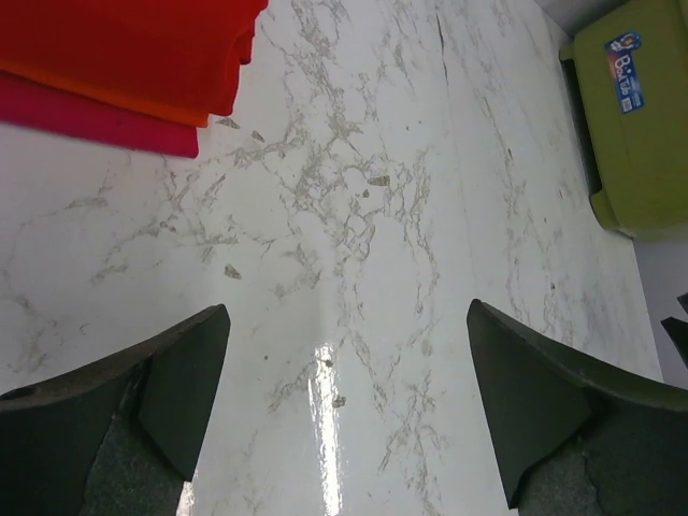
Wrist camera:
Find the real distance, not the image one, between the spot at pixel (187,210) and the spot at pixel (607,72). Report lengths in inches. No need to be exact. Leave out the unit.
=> 26
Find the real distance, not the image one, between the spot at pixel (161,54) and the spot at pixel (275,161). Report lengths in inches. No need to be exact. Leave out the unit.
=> 4
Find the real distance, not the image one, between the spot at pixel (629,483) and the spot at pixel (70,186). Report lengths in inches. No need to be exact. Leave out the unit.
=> 9
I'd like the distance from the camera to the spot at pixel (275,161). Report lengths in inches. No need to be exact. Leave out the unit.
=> 11
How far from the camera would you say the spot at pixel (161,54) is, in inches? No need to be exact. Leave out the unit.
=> 6
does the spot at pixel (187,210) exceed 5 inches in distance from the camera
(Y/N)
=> Y.
